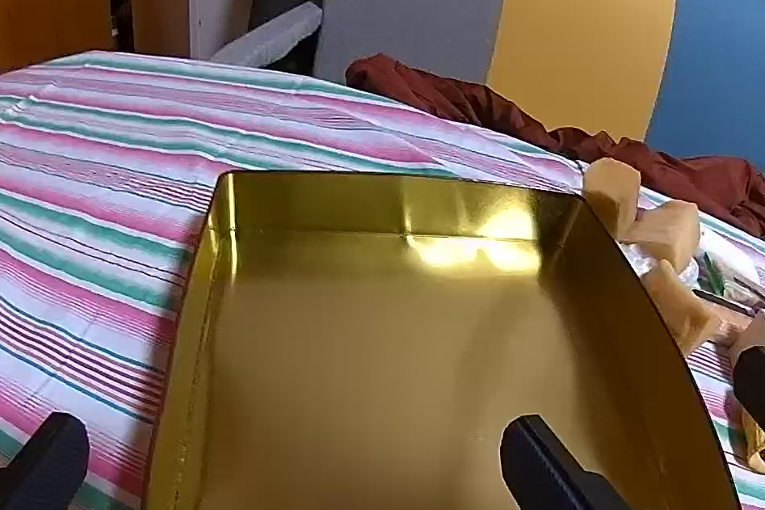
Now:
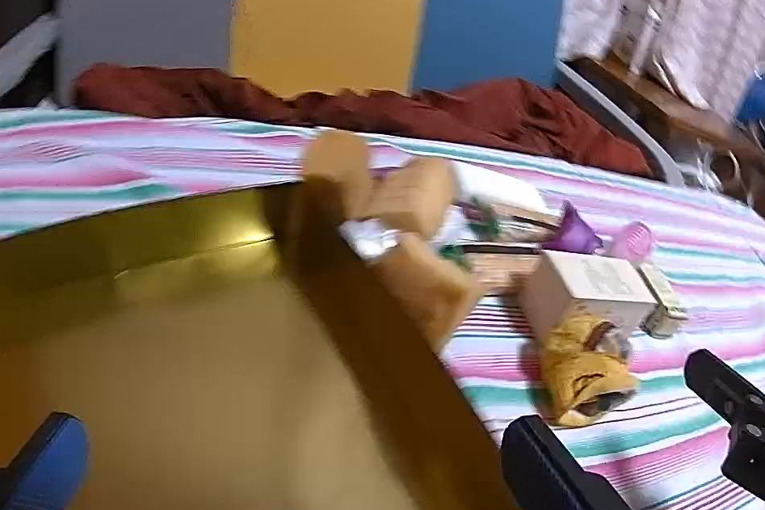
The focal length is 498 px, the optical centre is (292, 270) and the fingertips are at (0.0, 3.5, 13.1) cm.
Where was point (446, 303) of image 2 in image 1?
[690, 327]
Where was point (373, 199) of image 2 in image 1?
[635, 228]
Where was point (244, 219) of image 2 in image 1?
[524, 218]
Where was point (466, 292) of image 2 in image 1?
[707, 322]
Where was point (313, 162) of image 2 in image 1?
[595, 180]
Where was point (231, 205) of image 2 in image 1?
[519, 201]
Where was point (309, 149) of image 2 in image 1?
[585, 172]
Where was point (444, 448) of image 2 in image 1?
[664, 452]
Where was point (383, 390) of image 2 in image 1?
[621, 396]
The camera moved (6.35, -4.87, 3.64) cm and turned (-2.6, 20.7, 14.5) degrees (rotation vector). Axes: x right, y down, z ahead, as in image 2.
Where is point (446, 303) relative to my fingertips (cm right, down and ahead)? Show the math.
In image 1: (690, 327)
Lens distortion: too large to triangulate
Estimated depth ~ 27.7 cm
Right of the camera ~ 8.8 cm
Down from the camera ~ 1.9 cm
Offset = (right, down, depth) - fingertips = (8.8, 1.9, 27.7) - (0.0, 3.5, 13.1) = (8.8, -1.6, 14.6) cm
Would closing now pinch that exact spot? no
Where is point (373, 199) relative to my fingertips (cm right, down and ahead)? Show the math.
In image 1: (635, 228)
Lens distortion: too large to triangulate
Estimated depth ~ 35.8 cm
Right of the camera = (x - centre x) * depth / focal length = (373 - 292) * 35.8 / 498 = 5.8 cm
Down from the camera = (y - centre y) * depth / focal length = (199 - 270) * 35.8 / 498 = -5.1 cm
Offset = (right, down, depth) - fingertips = (5.8, -5.1, 35.8) - (0.0, 3.5, 13.1) = (5.8, -8.6, 22.7) cm
Would closing now pinch that exact spot? no
